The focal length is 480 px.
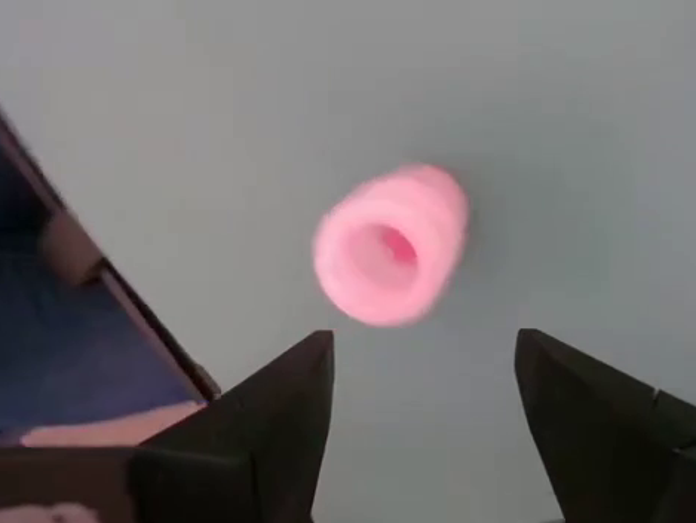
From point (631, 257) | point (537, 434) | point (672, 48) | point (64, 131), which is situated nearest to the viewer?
point (537, 434)

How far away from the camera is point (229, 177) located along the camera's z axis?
0.602 ft

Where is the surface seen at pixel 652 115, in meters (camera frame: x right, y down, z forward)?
(0.091, -0.044, 0.136)

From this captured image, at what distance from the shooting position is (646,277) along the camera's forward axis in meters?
0.151

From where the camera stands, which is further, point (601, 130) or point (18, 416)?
point (18, 416)

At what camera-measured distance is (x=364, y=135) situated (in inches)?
6.44

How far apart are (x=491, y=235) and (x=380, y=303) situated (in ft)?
0.195

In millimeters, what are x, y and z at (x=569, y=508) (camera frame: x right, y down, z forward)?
(38, 43, 80)

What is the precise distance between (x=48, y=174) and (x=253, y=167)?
0.306ft

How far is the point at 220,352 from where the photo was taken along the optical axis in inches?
8.36

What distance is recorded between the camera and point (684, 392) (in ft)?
0.522

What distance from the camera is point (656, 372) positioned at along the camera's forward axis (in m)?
0.160

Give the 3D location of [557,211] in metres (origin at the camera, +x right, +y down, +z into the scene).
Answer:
(0.069, -0.016, 0.153)

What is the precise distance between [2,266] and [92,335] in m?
0.115

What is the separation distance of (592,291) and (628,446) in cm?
10.6

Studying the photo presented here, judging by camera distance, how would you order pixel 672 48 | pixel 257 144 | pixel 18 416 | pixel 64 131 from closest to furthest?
pixel 672 48
pixel 257 144
pixel 64 131
pixel 18 416

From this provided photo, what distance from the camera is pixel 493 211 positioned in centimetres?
15.9

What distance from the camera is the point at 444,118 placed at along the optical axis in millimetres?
154

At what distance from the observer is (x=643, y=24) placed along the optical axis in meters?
0.130

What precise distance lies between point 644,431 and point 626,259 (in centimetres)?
10.9

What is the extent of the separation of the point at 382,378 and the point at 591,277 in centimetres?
8.8

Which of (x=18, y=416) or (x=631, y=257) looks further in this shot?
(x=18, y=416)

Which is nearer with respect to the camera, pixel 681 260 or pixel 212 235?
pixel 681 260
